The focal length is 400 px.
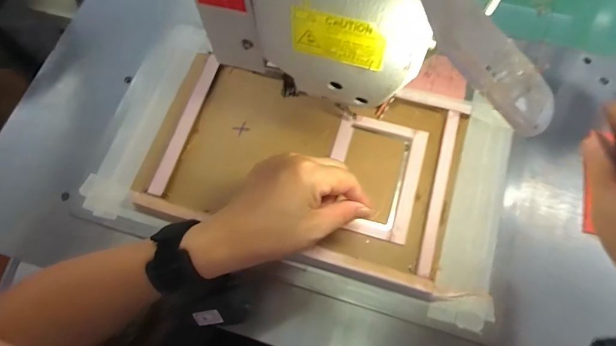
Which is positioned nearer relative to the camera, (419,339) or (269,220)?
(269,220)

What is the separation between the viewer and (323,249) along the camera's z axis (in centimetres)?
37.6

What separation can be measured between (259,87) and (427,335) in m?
0.373

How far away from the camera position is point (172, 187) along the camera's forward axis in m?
0.411

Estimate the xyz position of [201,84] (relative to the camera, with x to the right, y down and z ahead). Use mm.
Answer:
(-119, -99, 450)

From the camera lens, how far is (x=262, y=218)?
0.297 meters

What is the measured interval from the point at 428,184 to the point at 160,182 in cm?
27.1

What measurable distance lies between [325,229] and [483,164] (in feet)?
0.660

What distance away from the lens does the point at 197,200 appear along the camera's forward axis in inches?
16.23

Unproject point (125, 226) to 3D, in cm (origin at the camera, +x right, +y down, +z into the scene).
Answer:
(-18.2, 5.4, 40.3)

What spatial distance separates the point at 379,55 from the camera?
0.253 m

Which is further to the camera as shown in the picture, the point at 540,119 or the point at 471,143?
the point at 471,143

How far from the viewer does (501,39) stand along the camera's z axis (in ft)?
0.680

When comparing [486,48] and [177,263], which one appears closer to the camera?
[486,48]

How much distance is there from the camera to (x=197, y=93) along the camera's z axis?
44.4cm

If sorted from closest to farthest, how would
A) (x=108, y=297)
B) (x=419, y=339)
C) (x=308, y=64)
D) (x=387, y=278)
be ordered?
1. (x=308, y=64)
2. (x=108, y=297)
3. (x=387, y=278)
4. (x=419, y=339)

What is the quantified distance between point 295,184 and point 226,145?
0.158 metres

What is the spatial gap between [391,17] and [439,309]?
0.865ft

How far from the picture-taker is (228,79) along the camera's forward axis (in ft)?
1.499

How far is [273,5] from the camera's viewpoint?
24.6 cm

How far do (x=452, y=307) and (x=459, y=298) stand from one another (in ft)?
0.036

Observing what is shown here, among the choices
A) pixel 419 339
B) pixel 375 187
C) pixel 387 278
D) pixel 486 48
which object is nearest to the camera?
pixel 486 48

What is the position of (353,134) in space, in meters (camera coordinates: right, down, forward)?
(0.049, -0.040, 0.429)
